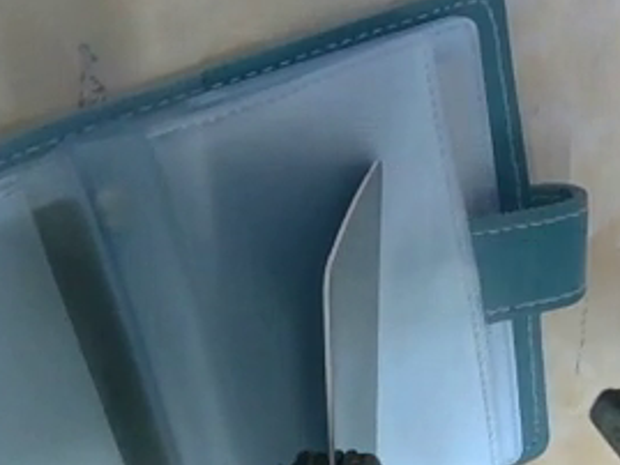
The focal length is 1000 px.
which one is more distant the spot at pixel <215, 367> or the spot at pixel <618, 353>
The spot at pixel <618, 353>.
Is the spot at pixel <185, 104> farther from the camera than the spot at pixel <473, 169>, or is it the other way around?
The spot at pixel <473, 169>.
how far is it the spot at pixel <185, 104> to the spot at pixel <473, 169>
2.3 in.
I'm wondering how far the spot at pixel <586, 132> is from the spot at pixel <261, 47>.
3.0 in.
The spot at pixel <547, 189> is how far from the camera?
7.6 in.
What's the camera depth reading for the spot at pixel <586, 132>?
8.0 in.
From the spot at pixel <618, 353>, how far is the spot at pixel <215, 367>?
4.1 in.
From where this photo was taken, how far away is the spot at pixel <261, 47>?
6.5 in.
